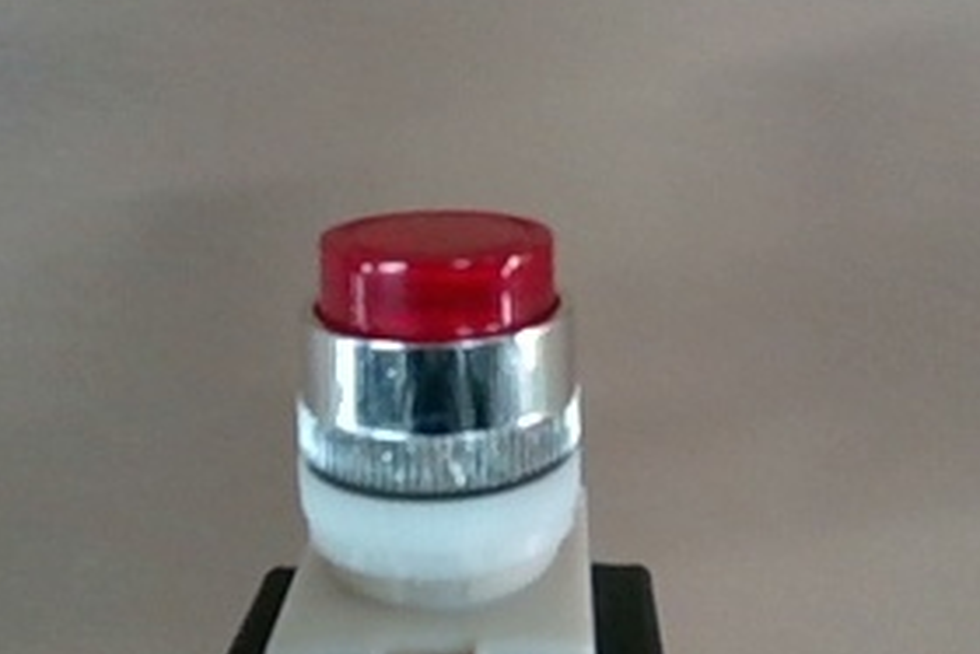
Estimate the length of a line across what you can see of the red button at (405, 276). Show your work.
Actual span ≈ 2.2 cm
Opposite edges: (323, 276), (551, 276)
Apparent span = 551 − 323 = 228 px
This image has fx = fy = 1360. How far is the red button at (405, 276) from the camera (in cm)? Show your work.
Depth = focal length × actual span / apparent span = 1360 × 2.2 / 228 = 13.1 cm
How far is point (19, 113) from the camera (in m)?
0.212
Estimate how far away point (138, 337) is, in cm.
22.2
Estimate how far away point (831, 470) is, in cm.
23.0
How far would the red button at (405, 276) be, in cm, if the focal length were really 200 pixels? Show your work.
Depth = focal length × actual span / apparent span = 200 × 2.2 / 228 = 1.9 cm
